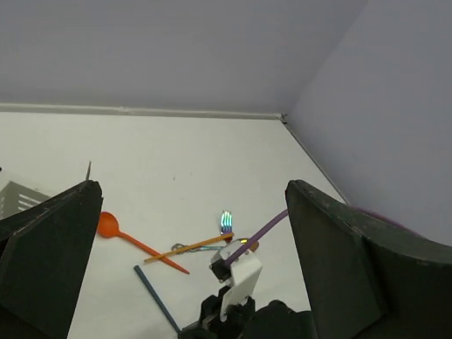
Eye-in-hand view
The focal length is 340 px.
> If the photo were mistakenly rotated 180 degrees and then flipped left-to-right, which side of centre would the orange spoon located at (108,226) be on, left or right?
Left
> Of the two upright gridlines in a rule-of-thirds overlay, which one, right or left, is closer to the orange spoon located at (108,226)?
Left
